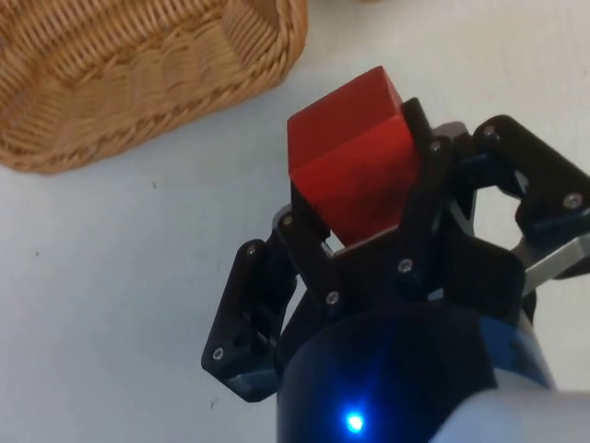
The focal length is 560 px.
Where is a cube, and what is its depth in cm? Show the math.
Location: (349, 161)
Edge pixels: (301, 193), (410, 132)
Span in pixels = √((410 - 301)² + (193 - 132)²) = 125 px
True span ≈ 4.2 cm
Depth = focal length · true span / span in pixels = 560 · 4.2 / 125 = 18.8 cm
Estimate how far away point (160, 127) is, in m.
0.311
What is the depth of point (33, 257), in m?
0.438
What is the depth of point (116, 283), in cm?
45.6
